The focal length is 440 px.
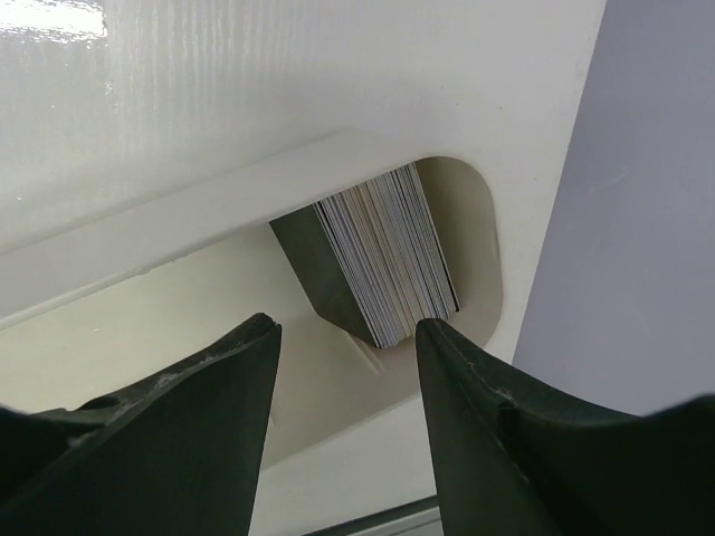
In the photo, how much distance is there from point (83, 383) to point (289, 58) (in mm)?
197

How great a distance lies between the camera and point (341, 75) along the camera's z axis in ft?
0.716

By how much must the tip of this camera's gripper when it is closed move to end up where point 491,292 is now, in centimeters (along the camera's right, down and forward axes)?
(6.4, -0.9, 6.9)

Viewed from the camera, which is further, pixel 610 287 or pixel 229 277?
pixel 610 287

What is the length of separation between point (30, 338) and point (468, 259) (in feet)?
0.707

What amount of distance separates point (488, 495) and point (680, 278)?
278 mm

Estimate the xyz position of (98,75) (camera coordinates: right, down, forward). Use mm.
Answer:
(-114, -83, 176)

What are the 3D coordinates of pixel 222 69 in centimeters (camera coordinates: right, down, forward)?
(-6.7, -9.3, 19.5)

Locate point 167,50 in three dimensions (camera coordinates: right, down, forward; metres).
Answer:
(-0.088, -0.096, 0.183)

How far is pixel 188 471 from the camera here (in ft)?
0.215

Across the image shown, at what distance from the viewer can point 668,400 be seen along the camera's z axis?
0.297m

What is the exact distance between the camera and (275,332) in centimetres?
13.6

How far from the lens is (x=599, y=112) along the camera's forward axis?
1.048 ft

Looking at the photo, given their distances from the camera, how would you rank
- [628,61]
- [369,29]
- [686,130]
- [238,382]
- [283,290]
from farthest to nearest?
[628,61] > [686,130] > [283,290] > [369,29] > [238,382]

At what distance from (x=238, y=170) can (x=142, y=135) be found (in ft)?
0.148

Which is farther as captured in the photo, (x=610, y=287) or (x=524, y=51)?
(x=610, y=287)

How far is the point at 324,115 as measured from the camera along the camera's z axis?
222 mm

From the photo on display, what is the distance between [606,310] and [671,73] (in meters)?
0.167

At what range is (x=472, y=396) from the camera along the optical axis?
0.270ft

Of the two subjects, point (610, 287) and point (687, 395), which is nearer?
point (687, 395)

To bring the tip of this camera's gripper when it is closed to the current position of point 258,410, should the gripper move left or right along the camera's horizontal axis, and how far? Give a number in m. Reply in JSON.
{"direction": "left", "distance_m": 0.026}

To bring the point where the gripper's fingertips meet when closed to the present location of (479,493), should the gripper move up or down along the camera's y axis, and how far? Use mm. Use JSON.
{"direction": "down", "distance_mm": 21}

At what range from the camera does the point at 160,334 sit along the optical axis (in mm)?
229

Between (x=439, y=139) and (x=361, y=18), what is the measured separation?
7.9 cm

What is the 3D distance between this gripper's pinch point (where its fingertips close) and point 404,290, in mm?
53

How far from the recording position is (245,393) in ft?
0.324

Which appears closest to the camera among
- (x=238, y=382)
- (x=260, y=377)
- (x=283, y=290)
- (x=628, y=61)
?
(x=238, y=382)
